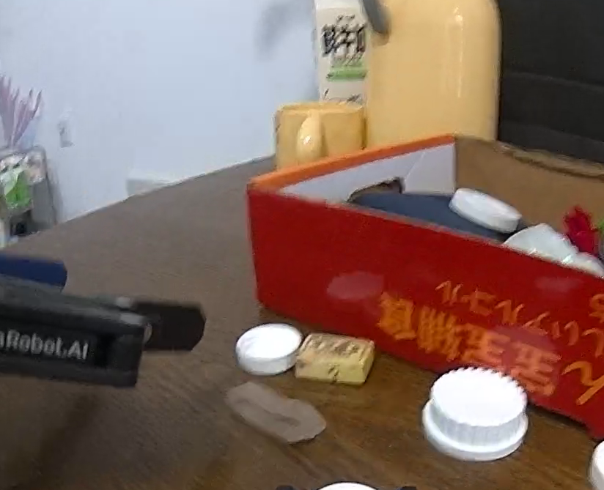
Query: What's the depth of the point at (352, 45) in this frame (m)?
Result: From the viewpoint of this photo, the point at (352, 45) is 0.654m away.
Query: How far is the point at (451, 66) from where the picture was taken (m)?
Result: Measured from the camera, the point at (451, 66) is 0.501m away.
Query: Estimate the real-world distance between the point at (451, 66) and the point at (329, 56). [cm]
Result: As the crow flies, the point at (451, 66) to the point at (329, 56) is 20.1cm.
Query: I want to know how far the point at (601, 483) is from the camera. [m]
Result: The depth of the point at (601, 483) is 0.159m.
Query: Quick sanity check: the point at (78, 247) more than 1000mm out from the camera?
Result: no
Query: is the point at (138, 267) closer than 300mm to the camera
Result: no
